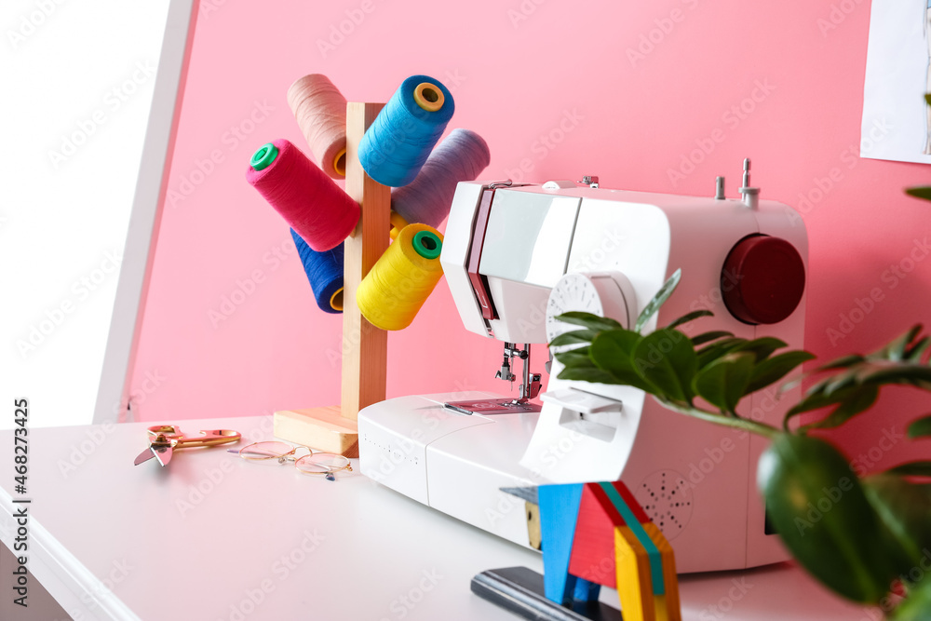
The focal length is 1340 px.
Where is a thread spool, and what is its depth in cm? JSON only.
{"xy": [303, 195], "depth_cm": 118.2}
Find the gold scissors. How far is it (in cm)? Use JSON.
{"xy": [181, 441], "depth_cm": 119.2}
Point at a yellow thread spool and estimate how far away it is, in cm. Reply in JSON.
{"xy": [401, 278], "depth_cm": 118.4}
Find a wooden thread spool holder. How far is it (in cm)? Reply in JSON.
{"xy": [355, 325], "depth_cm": 125.2}
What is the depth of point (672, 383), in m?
0.729
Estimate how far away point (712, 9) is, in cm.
110.0
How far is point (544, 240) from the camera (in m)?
1.002
